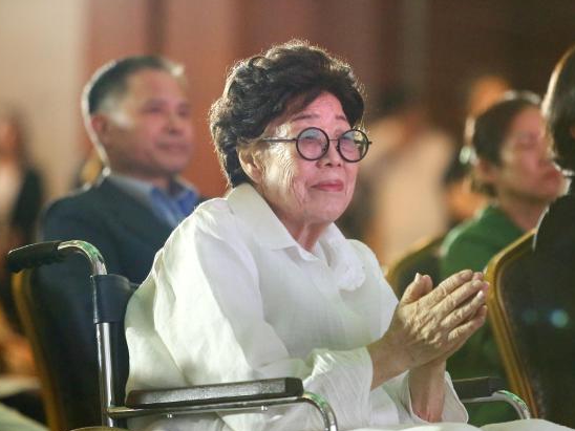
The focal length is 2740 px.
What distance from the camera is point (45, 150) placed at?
45.5 ft

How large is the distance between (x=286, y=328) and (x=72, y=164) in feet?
30.5

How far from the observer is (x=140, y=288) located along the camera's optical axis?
444 cm

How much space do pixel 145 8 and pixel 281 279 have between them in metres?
6.59

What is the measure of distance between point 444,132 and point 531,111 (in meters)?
6.05

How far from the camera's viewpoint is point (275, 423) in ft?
13.0

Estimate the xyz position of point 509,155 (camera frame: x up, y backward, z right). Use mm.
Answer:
(140, -6429, 521)

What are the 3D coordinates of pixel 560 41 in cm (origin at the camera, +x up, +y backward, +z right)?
(52, -813, 81)

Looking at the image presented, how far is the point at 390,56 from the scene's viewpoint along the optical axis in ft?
39.4

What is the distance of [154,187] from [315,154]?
6.51ft

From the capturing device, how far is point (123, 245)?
19.0 ft

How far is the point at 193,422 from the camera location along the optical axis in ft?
13.8

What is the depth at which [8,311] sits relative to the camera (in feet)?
37.0

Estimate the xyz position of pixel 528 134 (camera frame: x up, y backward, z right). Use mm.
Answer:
(185, -6269, 551)

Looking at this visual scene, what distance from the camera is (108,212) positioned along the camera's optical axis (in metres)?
6.01

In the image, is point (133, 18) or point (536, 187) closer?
point (536, 187)

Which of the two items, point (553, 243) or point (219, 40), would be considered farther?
point (219, 40)

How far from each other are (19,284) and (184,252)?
1045 millimetres

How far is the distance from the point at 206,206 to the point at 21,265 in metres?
0.46

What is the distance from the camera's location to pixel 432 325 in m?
3.92

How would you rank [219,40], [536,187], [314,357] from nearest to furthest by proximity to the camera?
1. [314,357]
2. [536,187]
3. [219,40]

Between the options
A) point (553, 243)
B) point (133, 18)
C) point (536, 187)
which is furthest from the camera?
point (133, 18)

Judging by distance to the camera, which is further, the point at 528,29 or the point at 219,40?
the point at 528,29
